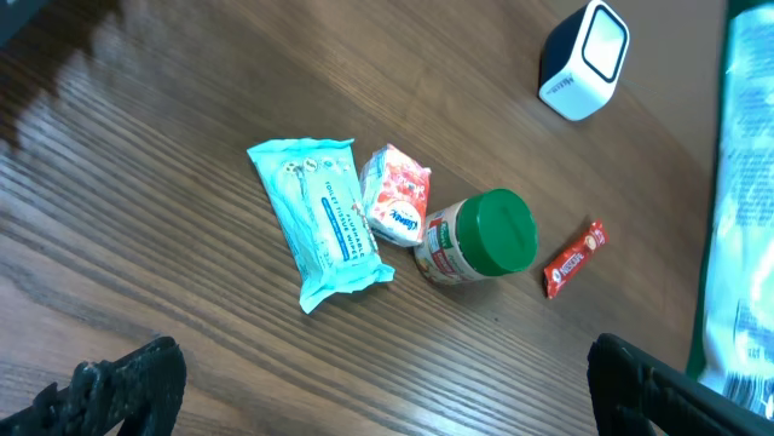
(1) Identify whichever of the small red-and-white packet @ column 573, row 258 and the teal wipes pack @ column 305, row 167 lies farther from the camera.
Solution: the small red-and-white packet
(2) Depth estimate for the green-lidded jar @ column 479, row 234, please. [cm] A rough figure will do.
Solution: about 28 cm
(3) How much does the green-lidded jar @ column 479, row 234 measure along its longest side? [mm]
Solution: about 100 mm
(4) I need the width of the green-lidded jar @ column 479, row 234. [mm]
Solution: about 61 mm
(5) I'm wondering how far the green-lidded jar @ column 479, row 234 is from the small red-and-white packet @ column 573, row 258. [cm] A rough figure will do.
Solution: about 23 cm
